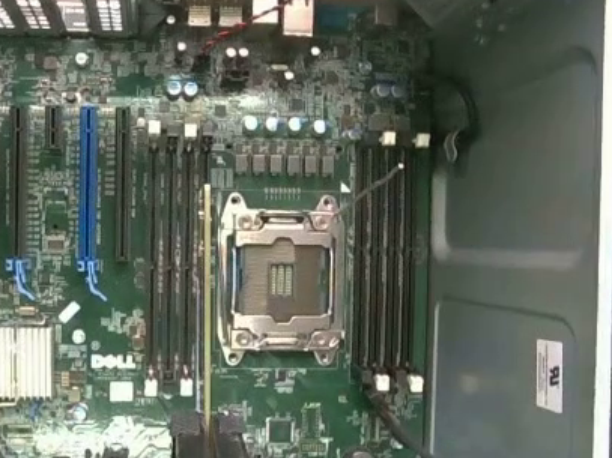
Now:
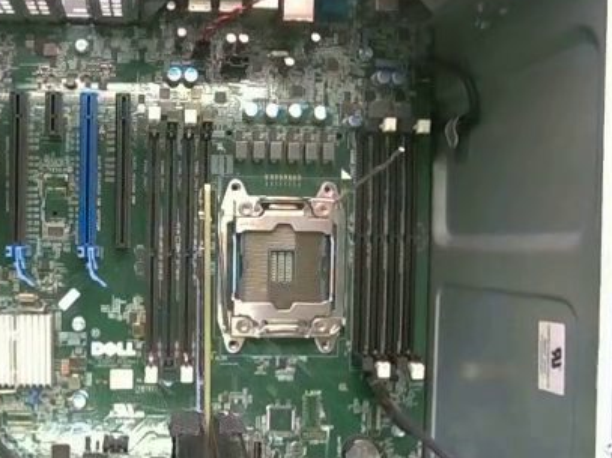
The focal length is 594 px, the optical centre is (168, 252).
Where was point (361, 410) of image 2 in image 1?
[360, 422]
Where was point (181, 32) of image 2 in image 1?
[180, 46]
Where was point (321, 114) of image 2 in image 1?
[320, 128]
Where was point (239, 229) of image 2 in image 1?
[239, 242]
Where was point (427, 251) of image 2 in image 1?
[426, 264]
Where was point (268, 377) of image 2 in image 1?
[267, 389]
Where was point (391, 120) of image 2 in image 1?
[390, 134]
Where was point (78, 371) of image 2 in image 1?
[78, 384]
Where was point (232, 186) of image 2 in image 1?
[231, 200]
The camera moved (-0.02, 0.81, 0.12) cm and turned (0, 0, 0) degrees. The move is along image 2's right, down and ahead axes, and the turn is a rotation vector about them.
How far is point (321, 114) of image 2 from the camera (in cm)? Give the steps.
Match in image 1: (320, 128)
Lens distortion: small
Without the rotation = (320, 128) rotated by (0, 0, 0) degrees = (320, 128)
Shift in y = 128 - 114 = 14 px
Pixels from centre = 128 - 252 = -124 px
Depth = (focal length × move down - pixels from centre × move ahead) / shift = (594 × 0.81 - (-124) × 0.12) / 14 = (481.14 - (-14.88)) / 14 = 496.02 / 14 = 35.4 cm
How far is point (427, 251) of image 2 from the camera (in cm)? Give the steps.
Match in image 1: (426, 264)
Lens distortion: small
Without the rotation = (426, 264) rotated by (0, 0, 0) degrees = (426, 264)
Shift in y = 264 - 251 = 13 px
Pixels from centre = 264 - 252 = 12 px
Depth = (focal length × move down - pixels from centre × move ahead) / shift = (594 × 0.81 - 12 × 0.12) / 13 = (481.14 - 1.44) / 13 = 479.7 / 13 = 36.9 cm
